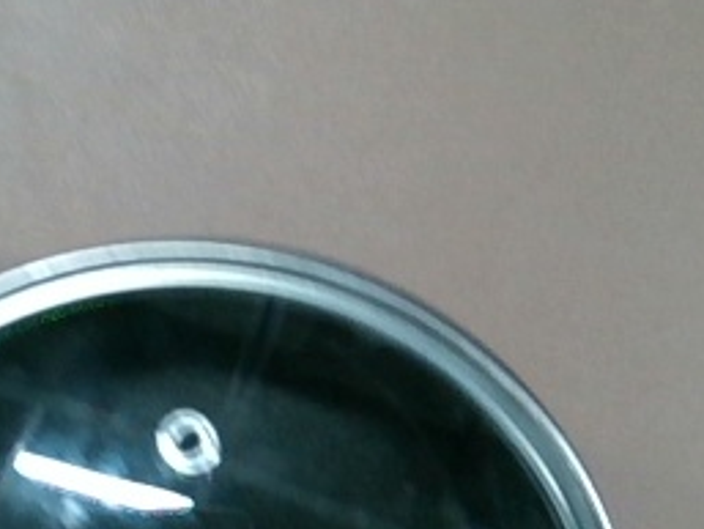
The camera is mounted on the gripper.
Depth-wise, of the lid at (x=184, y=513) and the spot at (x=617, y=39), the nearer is the lid at (x=184, y=513).
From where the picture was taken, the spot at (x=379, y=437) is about 183 millimetres away.
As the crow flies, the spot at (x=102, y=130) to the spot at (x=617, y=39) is 138 millimetres.
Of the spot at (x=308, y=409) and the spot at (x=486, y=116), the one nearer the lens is the spot at (x=308, y=409).
